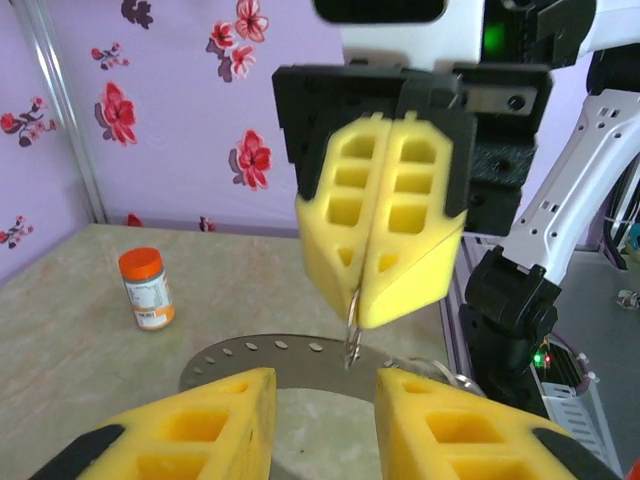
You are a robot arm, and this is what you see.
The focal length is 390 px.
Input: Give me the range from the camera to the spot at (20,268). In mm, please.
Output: I'd estimate 698 mm.
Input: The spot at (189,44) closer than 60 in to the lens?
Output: yep
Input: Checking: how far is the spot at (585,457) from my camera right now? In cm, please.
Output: Depth: 5.7 cm.
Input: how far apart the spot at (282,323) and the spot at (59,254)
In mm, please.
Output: Somewhere around 470 mm.
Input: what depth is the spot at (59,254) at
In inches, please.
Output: Approximately 28.5 in.
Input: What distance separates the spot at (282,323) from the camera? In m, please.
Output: Close to 0.561 m.
